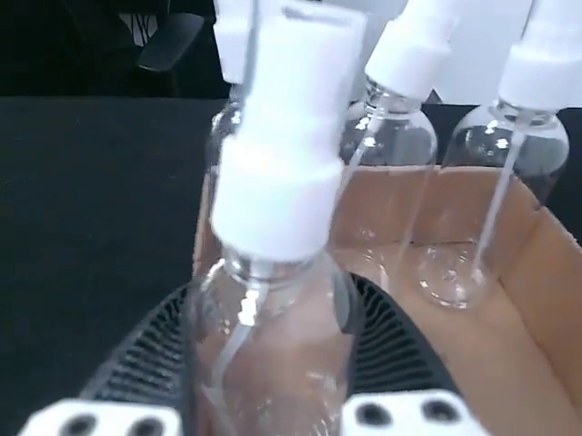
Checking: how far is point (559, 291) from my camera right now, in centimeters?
16.8 cm
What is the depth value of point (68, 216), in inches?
8.5 in
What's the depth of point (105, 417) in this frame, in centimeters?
7.3 cm
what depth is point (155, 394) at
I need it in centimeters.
8.4 cm
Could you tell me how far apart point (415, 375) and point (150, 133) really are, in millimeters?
228 mm
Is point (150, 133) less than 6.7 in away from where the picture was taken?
No
